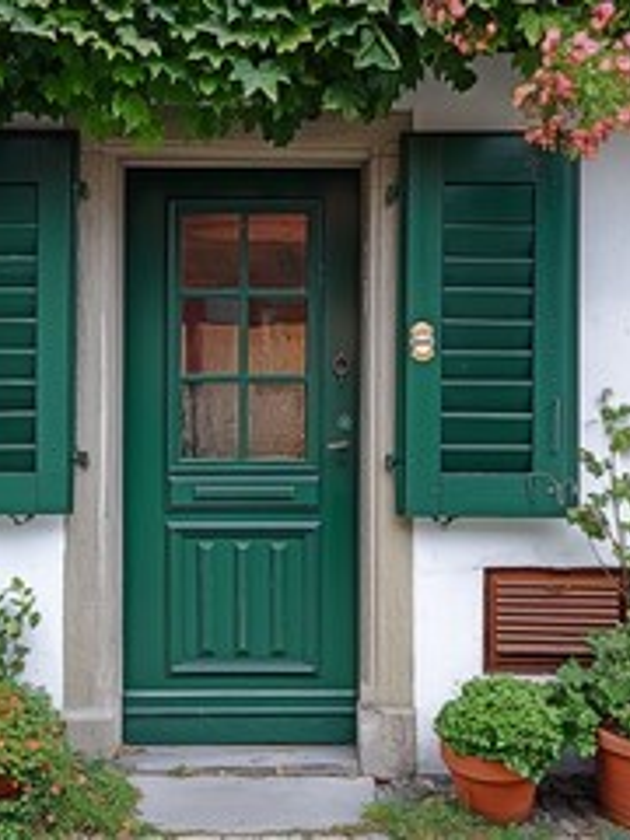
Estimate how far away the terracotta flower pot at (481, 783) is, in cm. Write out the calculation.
Edges: (438, 753), (537, 786)
Real size ≈ 34.3 cm
Size in the image = √((537 - 438)² + (786 - 753)²) = 104 px
Focal length ≈ 1220 px
Distance = focal length × real size / size in the image = 1220 × 34.3 / 104 = 402.4 cm
